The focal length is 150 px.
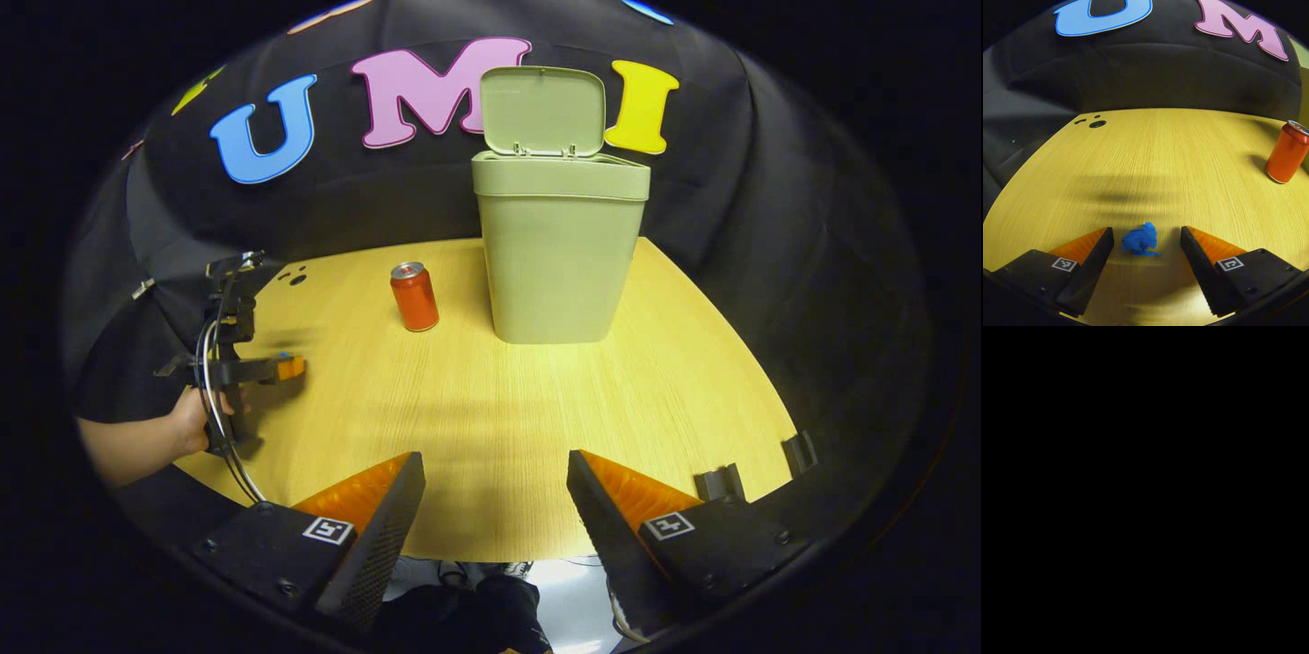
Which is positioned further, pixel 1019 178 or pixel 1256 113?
pixel 1256 113

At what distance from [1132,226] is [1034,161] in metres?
0.307

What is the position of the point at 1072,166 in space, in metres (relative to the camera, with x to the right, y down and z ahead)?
(-0.148, 0.008, 0.263)

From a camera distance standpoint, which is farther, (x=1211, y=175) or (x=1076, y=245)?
(x=1211, y=175)

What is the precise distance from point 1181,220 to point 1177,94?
42.2 cm

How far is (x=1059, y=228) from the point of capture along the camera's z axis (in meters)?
0.155

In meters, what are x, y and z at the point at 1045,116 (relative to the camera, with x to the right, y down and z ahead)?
(-0.396, -0.217, 0.449)

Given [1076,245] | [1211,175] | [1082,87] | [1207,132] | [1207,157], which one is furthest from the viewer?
[1082,87]

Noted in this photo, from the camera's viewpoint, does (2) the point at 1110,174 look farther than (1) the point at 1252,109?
No

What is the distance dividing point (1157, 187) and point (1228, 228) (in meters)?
0.121

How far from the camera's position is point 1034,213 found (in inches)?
6.71

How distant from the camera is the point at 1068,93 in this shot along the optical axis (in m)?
0.410

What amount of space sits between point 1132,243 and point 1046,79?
58.1 centimetres

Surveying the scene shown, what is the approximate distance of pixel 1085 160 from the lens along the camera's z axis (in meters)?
0.274

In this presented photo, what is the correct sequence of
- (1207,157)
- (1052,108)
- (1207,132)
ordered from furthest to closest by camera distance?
1. (1052,108)
2. (1207,132)
3. (1207,157)

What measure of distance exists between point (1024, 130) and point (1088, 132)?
13.49 inches

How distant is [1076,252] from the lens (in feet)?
0.278

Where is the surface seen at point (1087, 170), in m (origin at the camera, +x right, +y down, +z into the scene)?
(-0.107, 0.016, 0.249)

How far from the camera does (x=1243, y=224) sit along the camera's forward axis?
0.144 metres

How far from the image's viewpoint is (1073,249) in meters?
0.090

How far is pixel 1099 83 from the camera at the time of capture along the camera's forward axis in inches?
15.21

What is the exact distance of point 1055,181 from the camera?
0.231 metres

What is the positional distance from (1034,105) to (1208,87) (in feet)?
2.066
